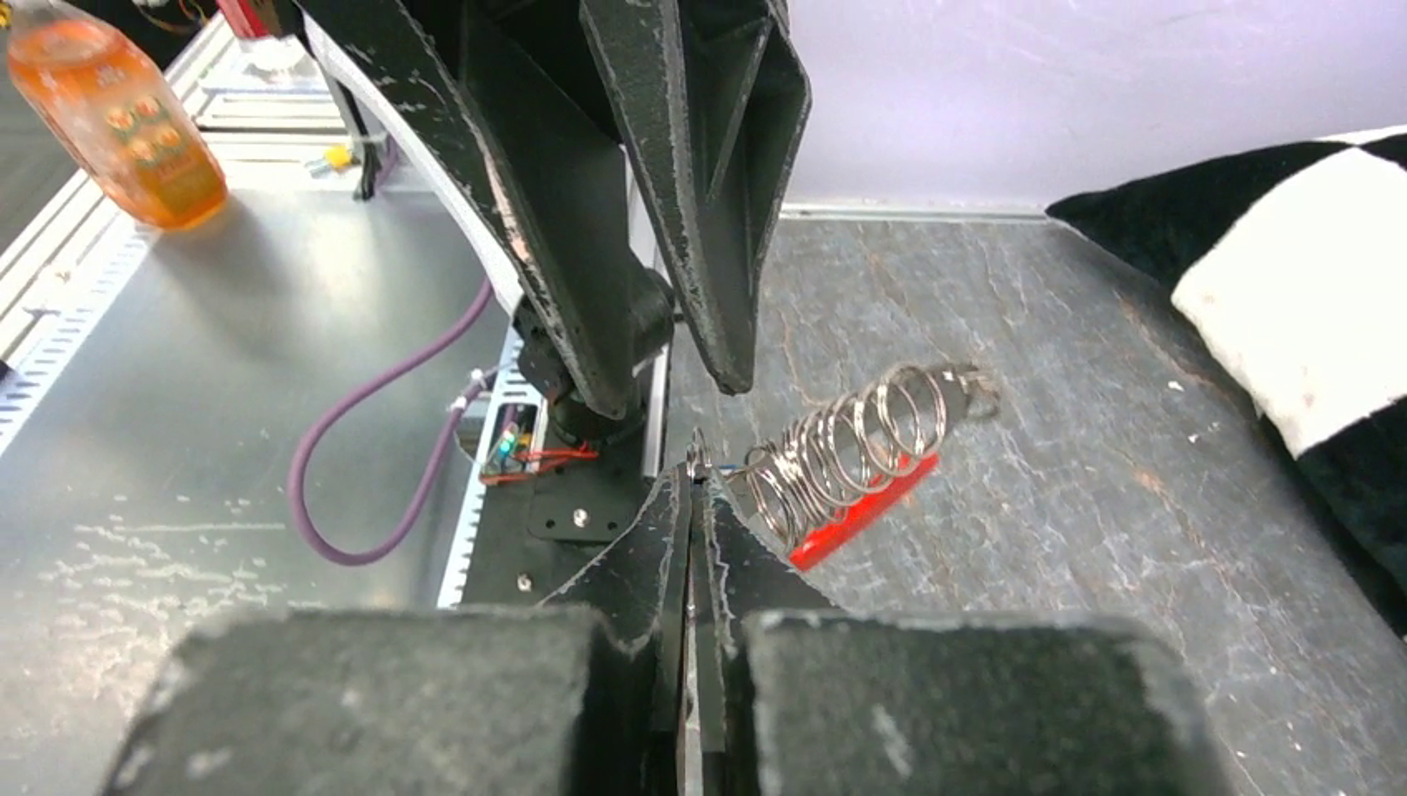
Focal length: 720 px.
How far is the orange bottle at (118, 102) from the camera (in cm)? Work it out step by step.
Actual size ≈ 9.5 cm
Opposite edges: (64, 147), (158, 70)
Apparent size = √((158 - 64)² + (147 - 70)²) = 122 px
Depth = focal length · actual size / apparent size = 720 · 9.5 / 122 = 56.1 cm
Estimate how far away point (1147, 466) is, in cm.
49.3
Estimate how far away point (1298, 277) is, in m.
0.448
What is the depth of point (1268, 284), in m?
0.462
